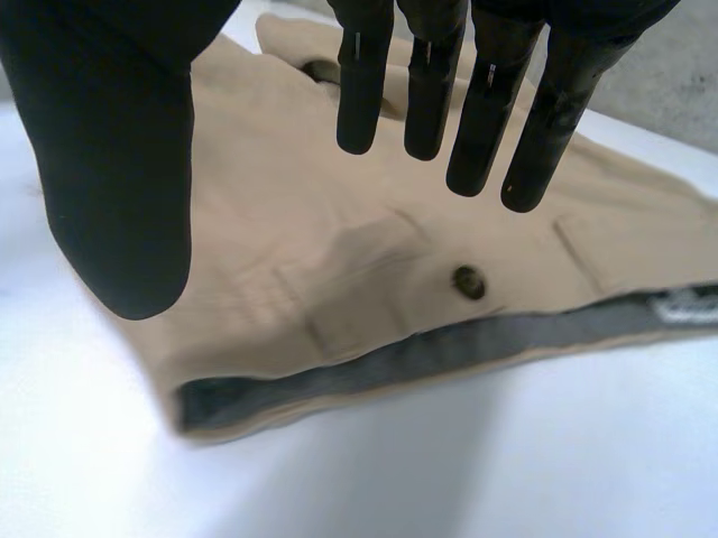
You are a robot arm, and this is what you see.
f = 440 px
Seen from the camera, the surface at x=614, y=135 lies at a depth of 0.590 meters.
Seen from the camera, the surface at x=637, y=142 lies at a depth of 0.582 meters.
Seen from the camera, the surface at x=688, y=68 lies at a depth of 0.572 meters.
Seen from the camera, the surface at x=623, y=135 lies at a depth of 0.595 meters.
Seen from the camera, the surface at x=644, y=142 lies at a depth of 0.585 meters.
Seen from the camera, the surface at x=599, y=108 lies at a depth of 0.648 meters.
As far as I can tell, the surface at x=663, y=82 is 0.592 meters from the camera.
From the surface at x=644, y=142 to the surface at x=623, y=135 it is 0.028 meters.
